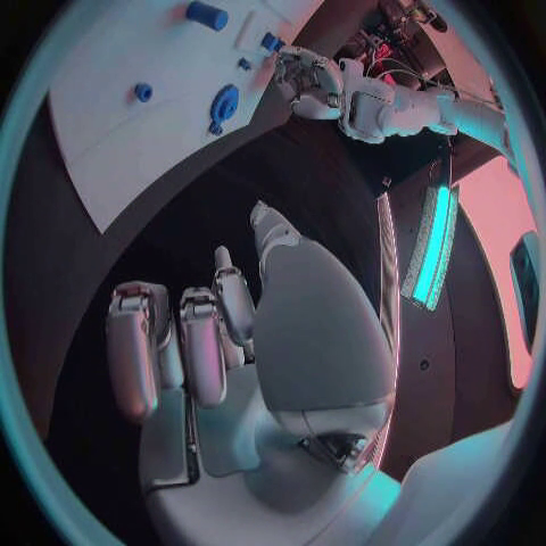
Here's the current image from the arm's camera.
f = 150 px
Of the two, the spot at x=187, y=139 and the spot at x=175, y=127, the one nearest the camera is the spot at x=175, y=127.
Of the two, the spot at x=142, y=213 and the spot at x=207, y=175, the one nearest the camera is the spot at x=142, y=213.
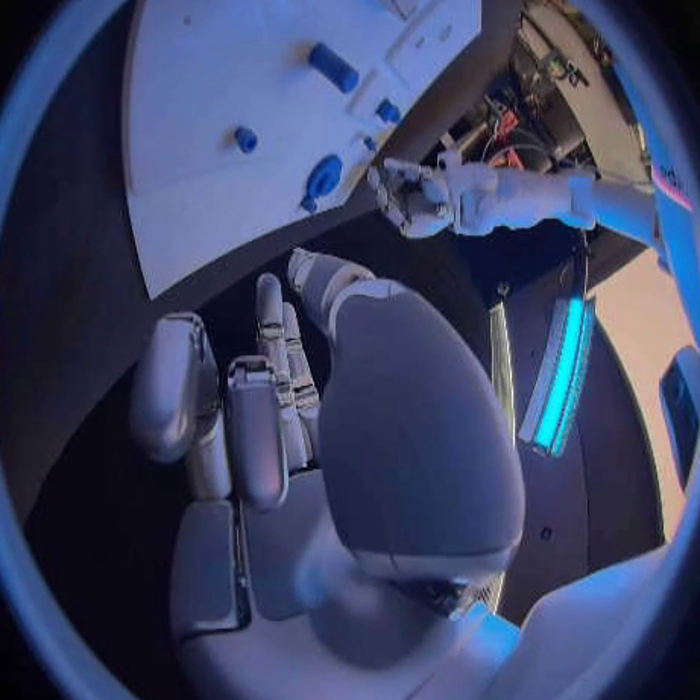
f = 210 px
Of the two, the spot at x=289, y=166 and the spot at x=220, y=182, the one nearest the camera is the spot at x=220, y=182.
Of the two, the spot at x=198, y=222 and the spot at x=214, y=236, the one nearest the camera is the spot at x=198, y=222.
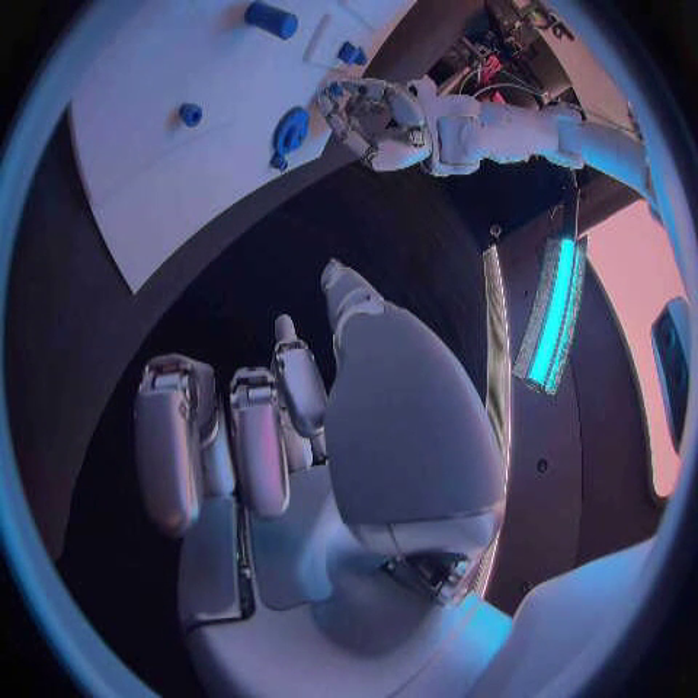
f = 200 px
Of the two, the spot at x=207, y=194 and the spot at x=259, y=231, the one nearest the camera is the spot at x=207, y=194.
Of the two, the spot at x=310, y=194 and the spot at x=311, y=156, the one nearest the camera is the spot at x=311, y=156.
